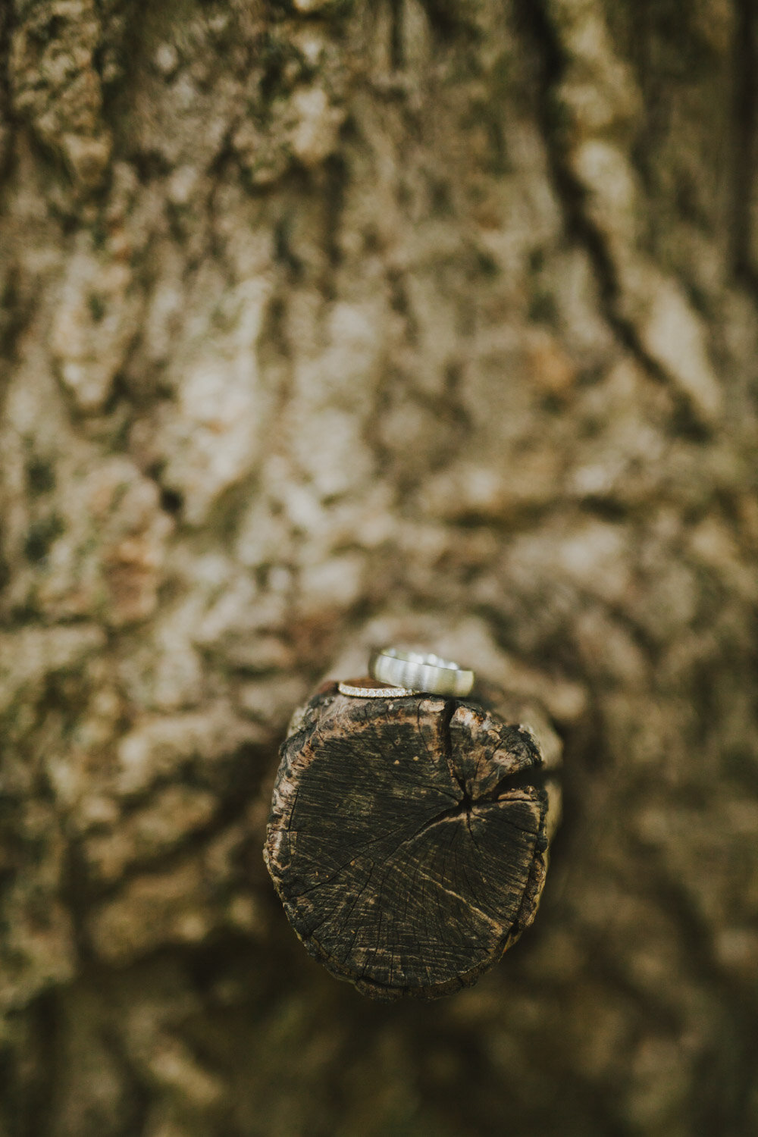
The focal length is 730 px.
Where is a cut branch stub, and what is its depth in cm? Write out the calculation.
Pixel: (409, 838)
Opposite edges: (396, 700), (423, 995)
Apparent size = √((423 - 396)² + (995 - 700)²) = 296 px
Actual size ≈ 5.6 cm
Depth = focal length · actual size / apparent size = 730 · 5.6 / 296 = 13.8 cm
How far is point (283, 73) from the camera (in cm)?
18.0
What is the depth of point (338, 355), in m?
0.19
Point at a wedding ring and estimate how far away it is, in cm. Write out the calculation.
Pixel: (419, 672)
Opposite edges: (370, 661), (473, 684)
Apparent size = √((473 - 370)² + (684 - 661)²) = 106 px
Actual size ≈ 2.2 cm
Depth = focal length · actual size / apparent size = 730 · 2.2 / 106 = 15.2 cm
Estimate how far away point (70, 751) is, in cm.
18.7
